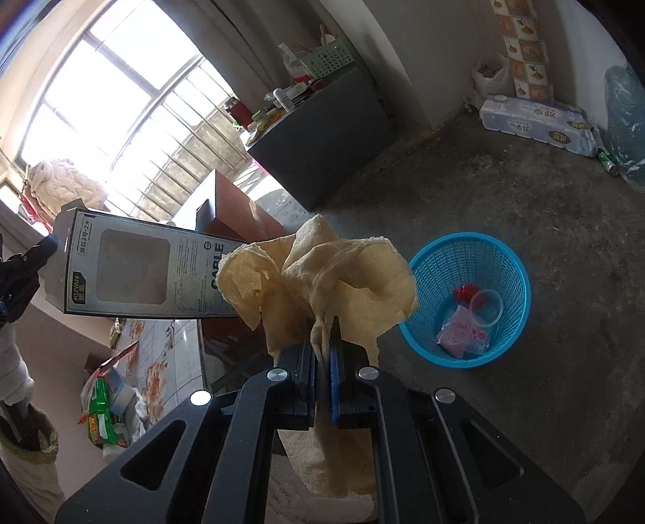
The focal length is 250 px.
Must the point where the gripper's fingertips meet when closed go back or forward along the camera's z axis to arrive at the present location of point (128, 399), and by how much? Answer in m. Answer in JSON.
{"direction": "forward", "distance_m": 0.198}

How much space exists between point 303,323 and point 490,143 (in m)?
1.03

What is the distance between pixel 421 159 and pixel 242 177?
1.50 meters

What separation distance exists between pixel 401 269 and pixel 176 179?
7.911 feet

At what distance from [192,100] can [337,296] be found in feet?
7.42

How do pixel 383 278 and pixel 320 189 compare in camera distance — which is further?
pixel 320 189

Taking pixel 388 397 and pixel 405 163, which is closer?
pixel 388 397

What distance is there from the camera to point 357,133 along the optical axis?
0.93 m

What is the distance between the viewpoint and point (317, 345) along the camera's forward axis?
0.314ft

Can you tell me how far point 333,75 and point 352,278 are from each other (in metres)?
1.01

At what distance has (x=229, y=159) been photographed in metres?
2.02

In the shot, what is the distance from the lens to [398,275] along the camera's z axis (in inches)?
4.25

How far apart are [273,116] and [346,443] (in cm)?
105.2

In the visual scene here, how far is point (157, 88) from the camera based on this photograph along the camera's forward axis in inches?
55.24

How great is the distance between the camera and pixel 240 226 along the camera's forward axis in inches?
27.79

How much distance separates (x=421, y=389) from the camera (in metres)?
0.52

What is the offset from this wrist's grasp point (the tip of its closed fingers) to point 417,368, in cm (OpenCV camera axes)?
(24.2, 21.7, 41.9)

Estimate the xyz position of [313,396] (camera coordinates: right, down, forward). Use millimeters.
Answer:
(-2, 42, 73)

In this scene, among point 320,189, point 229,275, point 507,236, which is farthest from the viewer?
point 320,189

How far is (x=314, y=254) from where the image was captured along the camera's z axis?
0.10m

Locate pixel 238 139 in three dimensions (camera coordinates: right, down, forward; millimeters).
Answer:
(-724, -1134, 1936)

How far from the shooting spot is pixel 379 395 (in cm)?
6.5

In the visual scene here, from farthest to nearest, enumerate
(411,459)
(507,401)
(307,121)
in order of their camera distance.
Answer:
(307,121) → (507,401) → (411,459)

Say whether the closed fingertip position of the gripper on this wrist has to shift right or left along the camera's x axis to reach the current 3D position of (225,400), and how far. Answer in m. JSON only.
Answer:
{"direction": "left", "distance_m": 0.033}

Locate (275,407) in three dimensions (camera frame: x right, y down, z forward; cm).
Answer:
(-1.4, 4.4, 6.7)

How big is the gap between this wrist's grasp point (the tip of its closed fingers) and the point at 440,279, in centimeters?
47.7

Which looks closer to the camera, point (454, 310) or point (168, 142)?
point (454, 310)
